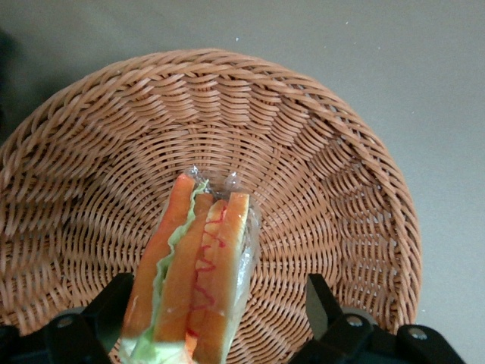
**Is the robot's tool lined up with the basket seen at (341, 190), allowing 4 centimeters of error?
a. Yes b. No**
b.

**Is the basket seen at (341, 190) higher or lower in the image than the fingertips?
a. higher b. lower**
a.

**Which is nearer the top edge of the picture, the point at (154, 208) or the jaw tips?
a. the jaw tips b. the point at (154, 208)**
b.

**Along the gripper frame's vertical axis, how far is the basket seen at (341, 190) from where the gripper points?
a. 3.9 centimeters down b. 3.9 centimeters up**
b.

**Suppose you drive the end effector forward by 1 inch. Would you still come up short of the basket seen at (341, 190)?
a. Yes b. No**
a.

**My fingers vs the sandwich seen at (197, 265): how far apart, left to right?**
1.0 centimeters to the left

